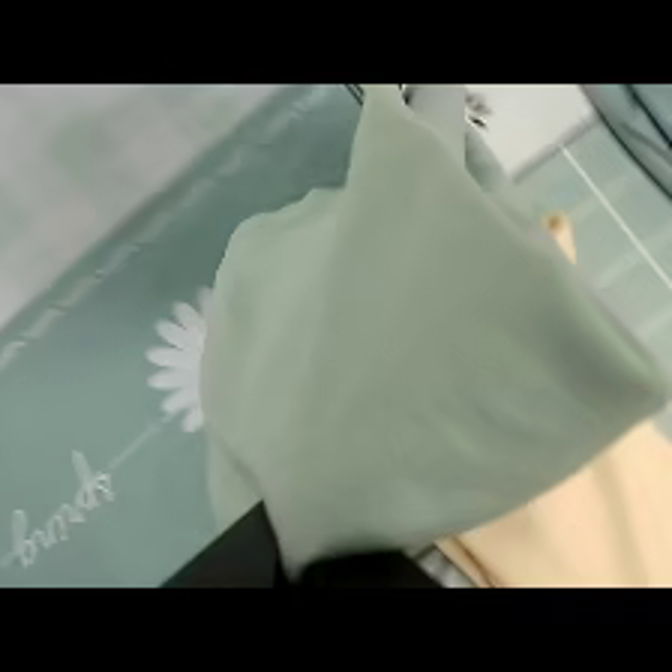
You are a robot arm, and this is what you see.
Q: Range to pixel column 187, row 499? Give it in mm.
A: about 526 mm
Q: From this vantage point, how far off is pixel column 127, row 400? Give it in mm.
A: about 522 mm
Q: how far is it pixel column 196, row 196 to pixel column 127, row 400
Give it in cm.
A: about 16.1 cm
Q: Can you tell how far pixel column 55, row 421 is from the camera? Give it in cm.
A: about 52.6 cm
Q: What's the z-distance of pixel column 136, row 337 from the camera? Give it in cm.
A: about 51.7 cm
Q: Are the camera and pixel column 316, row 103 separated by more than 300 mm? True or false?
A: true
